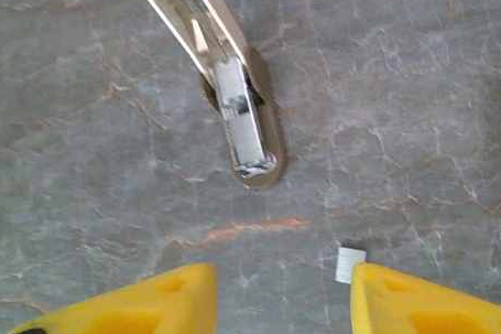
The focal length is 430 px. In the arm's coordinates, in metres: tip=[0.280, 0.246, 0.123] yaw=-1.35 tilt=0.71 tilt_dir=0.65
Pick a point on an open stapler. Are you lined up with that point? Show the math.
Open stapler: at (215, 71)
Going straight down, the gripper lands at: (365, 241)
Error right in the image ~ -0.064 m
Error up in the image ~ 0.078 m
Image right, in the arm's axes = (cos(yaw), sin(yaw)) = (cos(-1.35), sin(-1.35)) = (0.219, -0.976)
Image up, in the arm's axes = (-sin(yaw), cos(yaw)) = (0.976, 0.219)
Move = error right * image right + error up * image up = -0.064 * (0.219, -0.976) + 0.078 * (0.976, 0.219) = (0.062, 0.080) m
New position = tip + move = (0.280, 0.246) + (0.062, 0.080) = (0.342, 0.326) m
Distance to move = sqrt(0.062**2 + 0.080**2) = 0.101 m
Lined up (within 0.02 m)? 0.101 >= 0.02, so no
